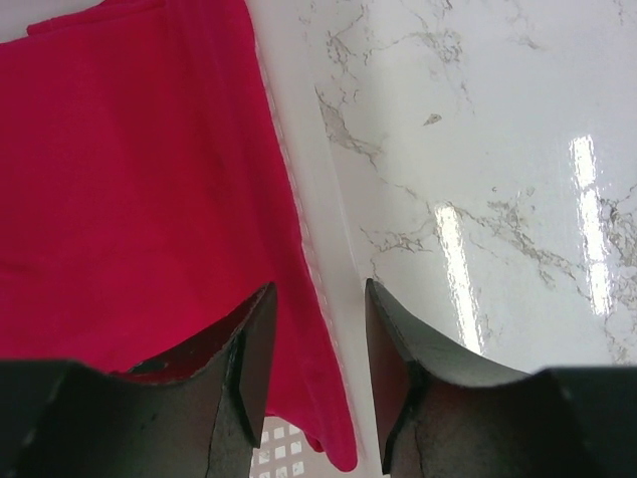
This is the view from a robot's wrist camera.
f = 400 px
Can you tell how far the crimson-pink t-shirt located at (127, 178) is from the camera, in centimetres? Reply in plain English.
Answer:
The crimson-pink t-shirt located at (127, 178) lies at roughly 22.2 cm from the camera.
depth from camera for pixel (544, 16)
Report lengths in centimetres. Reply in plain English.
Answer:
As far as I can tell, pixel (544, 16) is 23.8 cm from the camera.
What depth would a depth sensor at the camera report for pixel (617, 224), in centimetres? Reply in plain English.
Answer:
Seen from the camera, pixel (617, 224) lies at a depth of 26.9 cm.
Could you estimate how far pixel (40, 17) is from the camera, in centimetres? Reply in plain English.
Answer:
Pixel (40, 17) appears at a camera distance of 21.4 cm.
